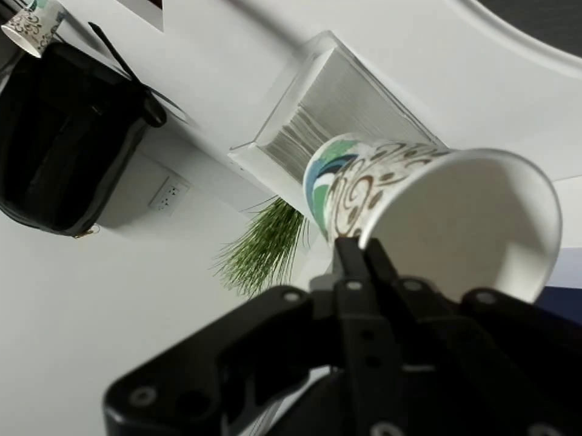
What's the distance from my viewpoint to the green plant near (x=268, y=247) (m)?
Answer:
0.911
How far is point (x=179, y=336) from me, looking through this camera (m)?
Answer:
1.256
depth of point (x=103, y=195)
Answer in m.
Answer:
1.093
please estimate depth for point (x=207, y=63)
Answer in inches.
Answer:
32.4
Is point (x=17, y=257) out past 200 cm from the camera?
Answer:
no
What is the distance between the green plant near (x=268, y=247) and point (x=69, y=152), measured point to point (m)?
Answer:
0.534
